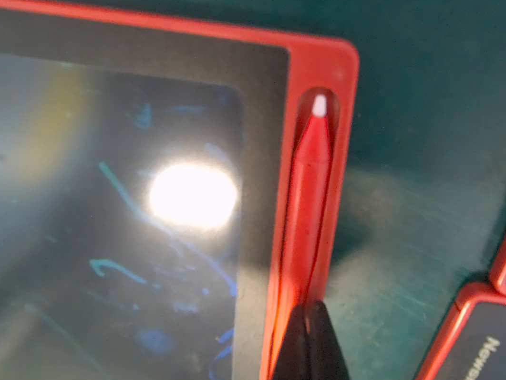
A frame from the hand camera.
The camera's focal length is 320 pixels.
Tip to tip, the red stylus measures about 5.7 centimetres.
